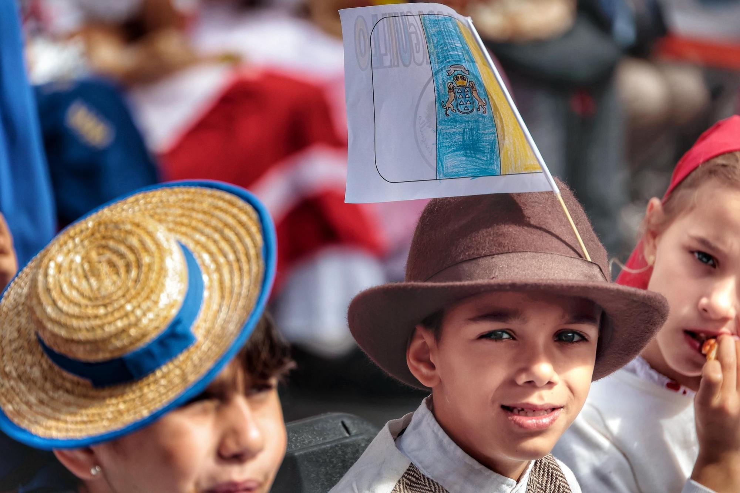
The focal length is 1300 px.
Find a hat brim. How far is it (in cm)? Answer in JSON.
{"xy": [423, 299], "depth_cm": 103.0}
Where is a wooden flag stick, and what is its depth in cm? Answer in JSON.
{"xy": [527, 137], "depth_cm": 104.4}
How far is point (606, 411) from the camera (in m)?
1.232
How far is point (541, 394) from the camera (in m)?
0.999
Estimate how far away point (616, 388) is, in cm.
125.5
